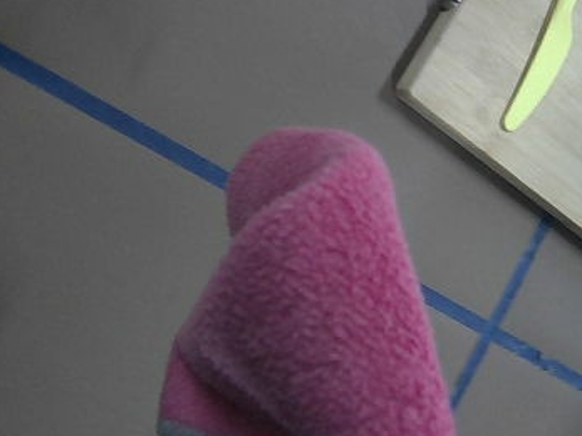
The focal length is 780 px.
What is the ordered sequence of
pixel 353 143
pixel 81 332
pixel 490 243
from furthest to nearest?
pixel 490 243 → pixel 81 332 → pixel 353 143

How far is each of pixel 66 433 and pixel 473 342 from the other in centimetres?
24.5

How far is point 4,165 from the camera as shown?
1.258ft

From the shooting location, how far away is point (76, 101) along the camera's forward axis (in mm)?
389

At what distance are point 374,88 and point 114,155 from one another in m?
0.15

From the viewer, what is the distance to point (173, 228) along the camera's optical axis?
41.7 cm

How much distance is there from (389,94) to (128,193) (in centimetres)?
15.6

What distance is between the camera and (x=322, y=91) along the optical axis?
0.43m

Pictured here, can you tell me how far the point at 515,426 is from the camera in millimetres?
522

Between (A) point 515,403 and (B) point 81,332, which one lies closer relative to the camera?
(B) point 81,332

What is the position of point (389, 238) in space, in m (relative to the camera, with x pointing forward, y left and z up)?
(0.162, -0.021, -0.004)

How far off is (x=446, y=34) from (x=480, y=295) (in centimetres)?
16.9

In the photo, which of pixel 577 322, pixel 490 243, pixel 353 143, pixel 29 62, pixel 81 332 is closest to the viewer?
pixel 353 143

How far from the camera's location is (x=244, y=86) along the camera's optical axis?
0.42 meters

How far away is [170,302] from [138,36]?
0.14 meters

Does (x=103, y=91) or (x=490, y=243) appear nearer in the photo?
(x=103, y=91)

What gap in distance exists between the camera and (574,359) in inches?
20.92

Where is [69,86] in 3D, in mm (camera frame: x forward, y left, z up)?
(387, 107, 64)

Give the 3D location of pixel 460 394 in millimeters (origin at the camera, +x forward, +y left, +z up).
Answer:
(502, -109, -113)

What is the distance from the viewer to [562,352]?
527mm

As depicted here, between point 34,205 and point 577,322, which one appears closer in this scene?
point 34,205

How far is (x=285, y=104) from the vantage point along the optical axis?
0.43 metres

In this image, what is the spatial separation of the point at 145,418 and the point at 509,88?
0.909 feet
